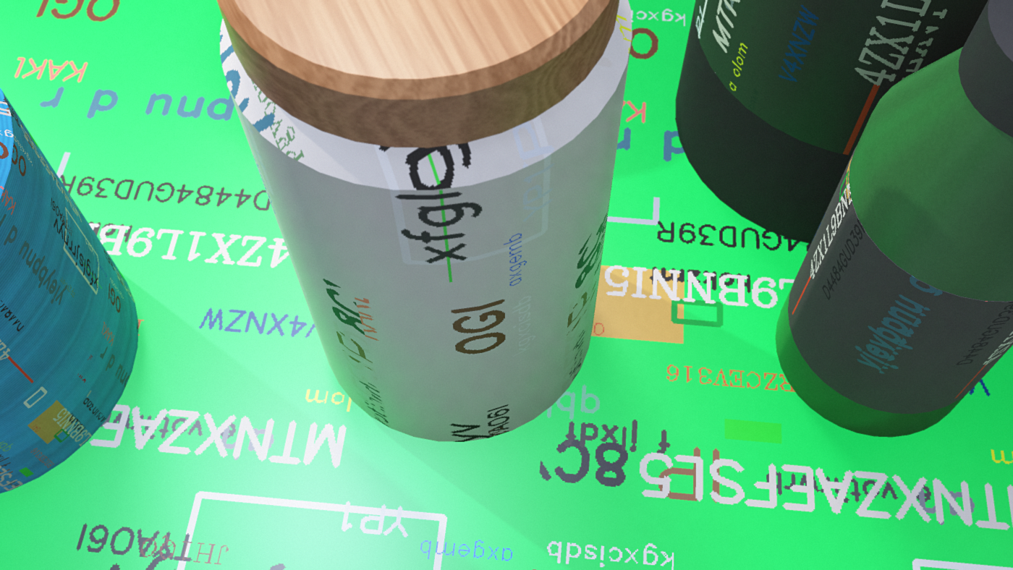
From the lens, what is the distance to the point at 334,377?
267 millimetres

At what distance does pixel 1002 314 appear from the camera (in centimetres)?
20.2

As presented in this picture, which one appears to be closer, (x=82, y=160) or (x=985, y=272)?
(x=985, y=272)

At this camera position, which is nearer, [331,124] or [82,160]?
[331,124]

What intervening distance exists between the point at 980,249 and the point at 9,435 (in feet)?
0.659

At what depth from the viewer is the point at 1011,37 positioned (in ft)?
0.549

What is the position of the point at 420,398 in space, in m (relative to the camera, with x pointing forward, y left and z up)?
(0.231, 0.019, -0.025)

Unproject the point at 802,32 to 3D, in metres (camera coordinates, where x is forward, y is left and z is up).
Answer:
(0.227, -0.064, 0.054)

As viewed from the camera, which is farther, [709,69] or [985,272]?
[709,69]

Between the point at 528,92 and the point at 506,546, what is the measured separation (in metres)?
0.129

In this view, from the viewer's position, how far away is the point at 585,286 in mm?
220

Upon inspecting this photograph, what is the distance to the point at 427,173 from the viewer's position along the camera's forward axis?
0.160m

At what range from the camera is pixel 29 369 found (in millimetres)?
221

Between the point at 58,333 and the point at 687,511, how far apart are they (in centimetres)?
14.7

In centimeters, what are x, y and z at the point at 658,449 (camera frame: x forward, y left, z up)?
(25.7, -3.7, -4.0)

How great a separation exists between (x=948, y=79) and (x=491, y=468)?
0.440ft

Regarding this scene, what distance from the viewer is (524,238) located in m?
0.180

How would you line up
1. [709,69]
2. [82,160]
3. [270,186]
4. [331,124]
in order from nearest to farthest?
[331,124] → [270,186] → [709,69] → [82,160]

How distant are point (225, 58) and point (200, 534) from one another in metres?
0.124

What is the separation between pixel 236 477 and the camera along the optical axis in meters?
0.254

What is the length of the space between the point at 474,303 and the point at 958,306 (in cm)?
9.2

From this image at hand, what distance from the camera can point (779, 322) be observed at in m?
0.269

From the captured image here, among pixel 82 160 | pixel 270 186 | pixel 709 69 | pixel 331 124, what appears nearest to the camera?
pixel 331 124
